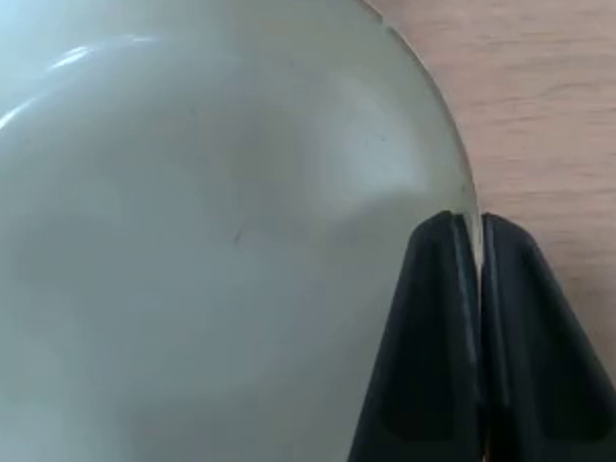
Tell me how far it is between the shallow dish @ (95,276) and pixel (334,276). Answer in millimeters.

57 mm

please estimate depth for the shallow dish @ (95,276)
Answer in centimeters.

16.6 cm

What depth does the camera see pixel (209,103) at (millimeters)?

165 mm

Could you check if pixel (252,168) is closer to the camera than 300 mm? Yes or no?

yes

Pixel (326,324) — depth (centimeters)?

14.9 cm

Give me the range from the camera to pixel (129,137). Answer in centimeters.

17.1 cm

